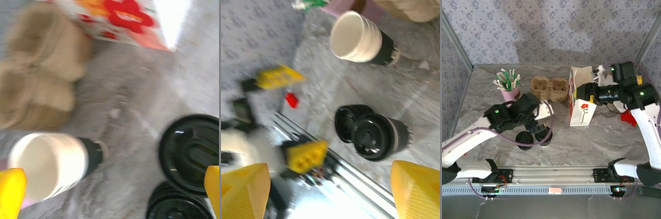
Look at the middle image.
Q: lateral delta fingertips to the coffee at (376, 136)
Report lengths in cm.
A: right by 8.5
Q: how much further does the gripper need to advance to be level with the coffee at (376, 136)
Report lengths in cm. Digits only.
A: 21.9
